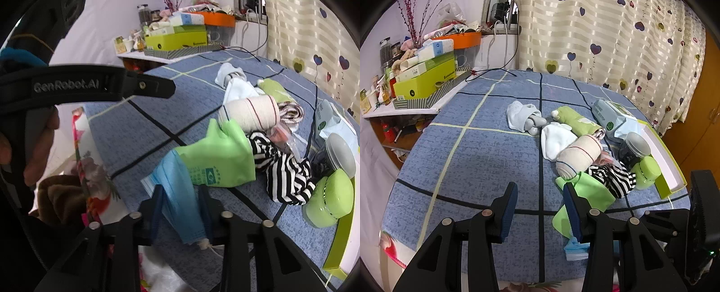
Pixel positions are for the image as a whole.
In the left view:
Of point (138, 178) and point (144, 65), which one is farther from the camera?
=> Point (144, 65)
Of point (93, 197) and the pleated blue face mask located at (180, 191), which one is farther from the camera?
=> Point (93, 197)
Of point (69, 106) and point (166, 250), which one is farther from the camera?
=> Point (69, 106)
Looking at this photo, what's the depth of point (257, 204) (cm)? Roughly is fine.
=> About 12 centimeters
From where this photo was taken, how far away is point (278, 130) (cm)? Roughly is fine.
=> About 13 centimeters
